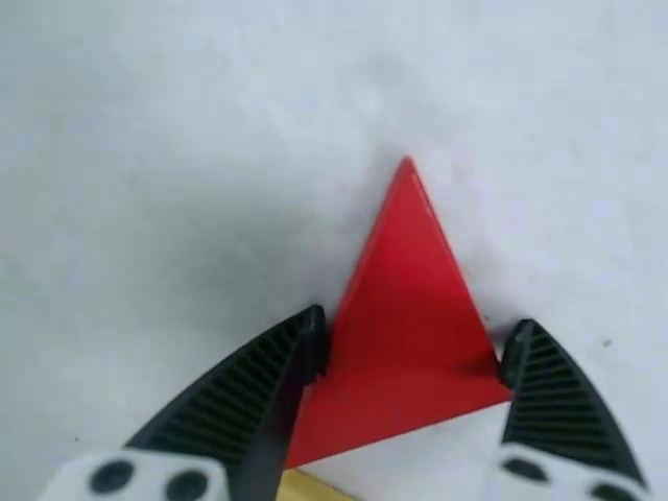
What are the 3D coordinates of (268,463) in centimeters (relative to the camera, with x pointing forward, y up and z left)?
(9.5, -4.4, 1.2)

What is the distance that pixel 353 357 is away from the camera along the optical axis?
126mm

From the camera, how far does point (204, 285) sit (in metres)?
0.126

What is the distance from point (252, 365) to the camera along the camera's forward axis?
104mm

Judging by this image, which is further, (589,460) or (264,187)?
(264,187)

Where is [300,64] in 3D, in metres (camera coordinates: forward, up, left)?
(0.097, 0.036, 0.006)

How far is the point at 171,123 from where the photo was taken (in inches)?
4.09

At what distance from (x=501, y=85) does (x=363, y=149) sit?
0.101 feet

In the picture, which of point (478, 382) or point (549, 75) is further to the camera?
point (478, 382)

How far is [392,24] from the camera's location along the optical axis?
92 millimetres

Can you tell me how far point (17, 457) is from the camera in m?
0.170

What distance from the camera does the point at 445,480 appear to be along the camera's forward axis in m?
0.161

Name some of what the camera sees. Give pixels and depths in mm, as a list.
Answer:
- red triangle (412, 304): 119 mm

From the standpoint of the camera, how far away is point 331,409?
0.134 m

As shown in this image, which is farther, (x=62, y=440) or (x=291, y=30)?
(x=62, y=440)

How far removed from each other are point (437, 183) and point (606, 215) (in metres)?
0.040

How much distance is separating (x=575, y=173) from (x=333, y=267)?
6.0 centimetres
